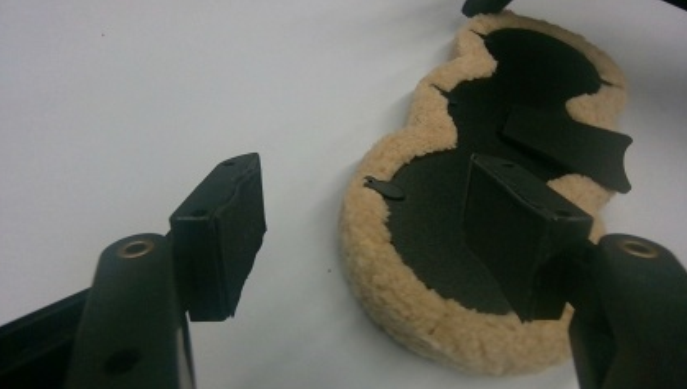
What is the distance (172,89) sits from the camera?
9.40 inches

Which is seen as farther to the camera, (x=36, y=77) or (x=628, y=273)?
(x=36, y=77)

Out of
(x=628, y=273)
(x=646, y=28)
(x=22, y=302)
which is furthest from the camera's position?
(x=646, y=28)

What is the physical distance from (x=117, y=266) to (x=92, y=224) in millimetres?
134

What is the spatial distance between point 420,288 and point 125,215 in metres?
0.148

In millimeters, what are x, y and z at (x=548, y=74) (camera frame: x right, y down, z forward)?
(152, -89, 263)

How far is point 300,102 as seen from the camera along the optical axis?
0.813 feet

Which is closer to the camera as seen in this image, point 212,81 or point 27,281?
point 27,281

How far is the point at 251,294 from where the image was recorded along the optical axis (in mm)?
163

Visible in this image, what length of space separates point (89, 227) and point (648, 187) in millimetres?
342

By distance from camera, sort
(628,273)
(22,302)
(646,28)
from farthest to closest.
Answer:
(646,28) → (22,302) → (628,273)

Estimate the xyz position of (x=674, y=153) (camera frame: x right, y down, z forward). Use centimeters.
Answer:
(25.3, -3.1, 27.1)

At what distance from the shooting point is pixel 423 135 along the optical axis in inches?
8.22

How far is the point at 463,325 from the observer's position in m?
0.146

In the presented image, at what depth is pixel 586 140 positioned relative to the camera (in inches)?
8.94

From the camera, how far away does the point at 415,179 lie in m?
0.193

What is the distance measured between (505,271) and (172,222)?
0.077 meters

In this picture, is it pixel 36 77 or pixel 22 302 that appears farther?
pixel 36 77

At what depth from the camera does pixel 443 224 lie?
0.588 ft

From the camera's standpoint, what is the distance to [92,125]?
0.210 meters

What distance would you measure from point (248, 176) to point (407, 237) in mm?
97

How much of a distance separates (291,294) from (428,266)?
2.55 inches

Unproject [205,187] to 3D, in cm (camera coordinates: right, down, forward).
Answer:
(-3.3, -0.2, 8.6)
